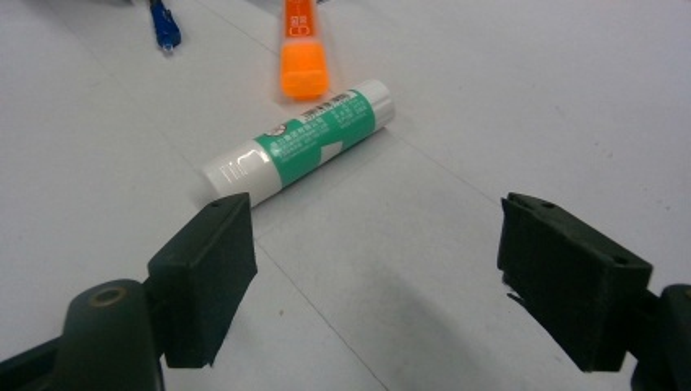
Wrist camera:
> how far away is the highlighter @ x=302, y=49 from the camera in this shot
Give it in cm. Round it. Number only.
21
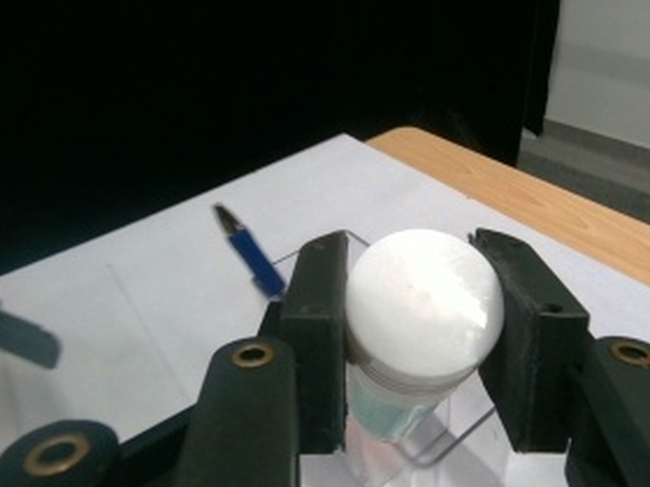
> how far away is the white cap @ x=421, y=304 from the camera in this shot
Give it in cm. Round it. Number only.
9
